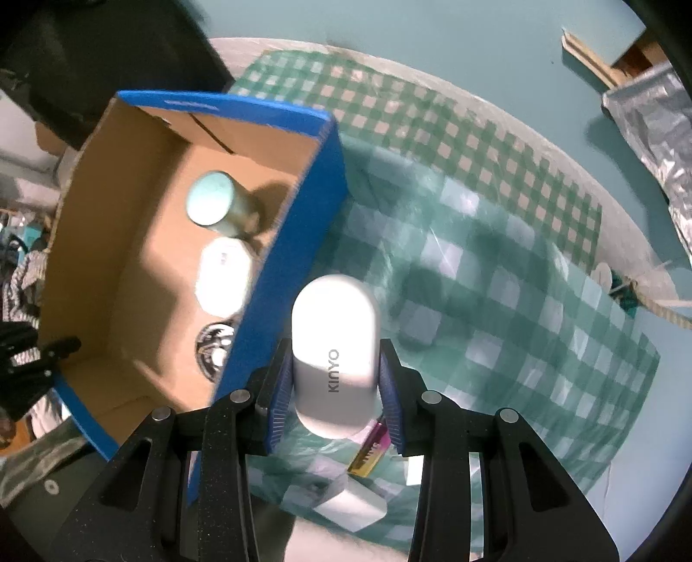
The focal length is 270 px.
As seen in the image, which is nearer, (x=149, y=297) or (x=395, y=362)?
(x=395, y=362)

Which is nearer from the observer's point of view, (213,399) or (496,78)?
(213,399)

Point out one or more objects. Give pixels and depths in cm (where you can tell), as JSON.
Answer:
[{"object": "white block", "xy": [350, 506], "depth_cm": 18.4}, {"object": "cardboard box", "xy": [298, 242]}, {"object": "white oval KINYO case", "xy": [332, 346], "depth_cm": 10.4}, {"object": "purple-gold lighter", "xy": [368, 450], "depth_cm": 20.5}]

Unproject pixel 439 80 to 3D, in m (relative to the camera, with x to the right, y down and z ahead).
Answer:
(0.262, -0.502, 0.493)

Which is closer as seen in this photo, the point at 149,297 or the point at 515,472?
the point at 515,472

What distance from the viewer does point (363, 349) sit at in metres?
0.104

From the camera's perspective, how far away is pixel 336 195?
0.619ft

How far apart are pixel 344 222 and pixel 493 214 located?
13.7 centimetres

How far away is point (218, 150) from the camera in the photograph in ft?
0.769

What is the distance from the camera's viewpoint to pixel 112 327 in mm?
248

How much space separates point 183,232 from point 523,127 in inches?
29.77

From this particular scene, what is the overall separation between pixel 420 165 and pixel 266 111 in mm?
147

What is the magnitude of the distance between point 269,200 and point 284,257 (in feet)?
0.369

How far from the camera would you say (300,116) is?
11.9 cm

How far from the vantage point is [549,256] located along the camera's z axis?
0.199 meters

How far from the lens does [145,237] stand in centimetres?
24.5

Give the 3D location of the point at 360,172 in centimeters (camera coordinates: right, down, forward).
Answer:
(2.3, -9.4, 22.2)

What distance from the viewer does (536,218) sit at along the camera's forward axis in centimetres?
51.7
